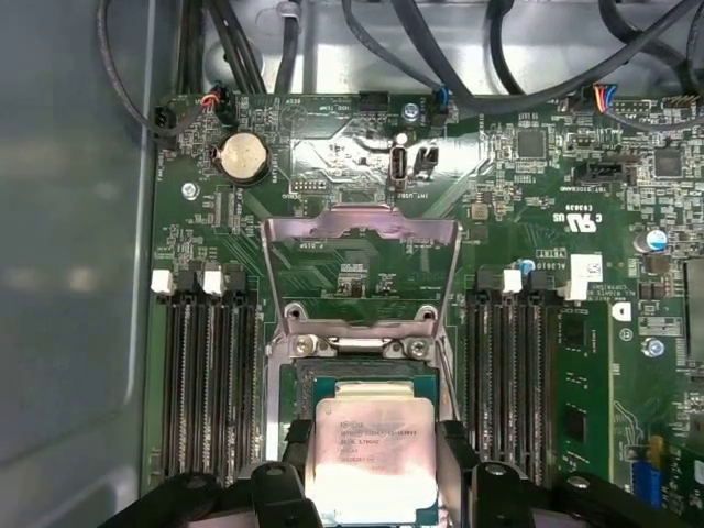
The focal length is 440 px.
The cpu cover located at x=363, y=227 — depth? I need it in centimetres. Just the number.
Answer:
18.5
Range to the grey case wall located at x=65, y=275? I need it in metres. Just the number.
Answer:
0.138
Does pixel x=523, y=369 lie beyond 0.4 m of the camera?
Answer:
nope
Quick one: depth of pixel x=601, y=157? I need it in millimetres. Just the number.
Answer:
185
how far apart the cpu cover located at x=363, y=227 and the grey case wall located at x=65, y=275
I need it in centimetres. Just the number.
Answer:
10.9
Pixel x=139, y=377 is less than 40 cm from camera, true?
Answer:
yep
